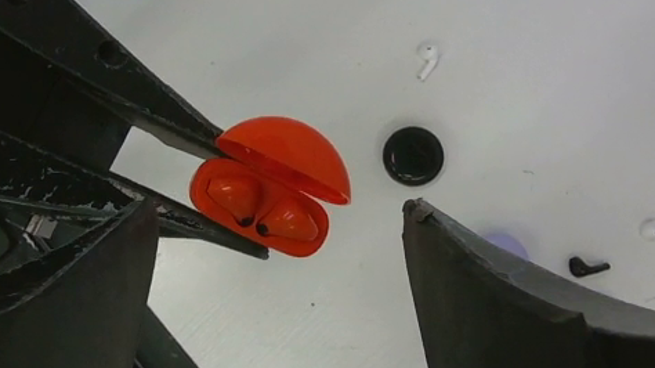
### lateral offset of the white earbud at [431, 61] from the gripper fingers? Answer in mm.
right 128 mm

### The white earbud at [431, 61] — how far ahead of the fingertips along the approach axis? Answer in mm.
~269 mm

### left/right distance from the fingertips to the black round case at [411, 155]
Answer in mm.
right 103 mm

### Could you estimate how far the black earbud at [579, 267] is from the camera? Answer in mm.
~422 mm

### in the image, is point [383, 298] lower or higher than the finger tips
lower

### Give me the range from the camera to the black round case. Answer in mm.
~435 mm

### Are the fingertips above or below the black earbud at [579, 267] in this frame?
above

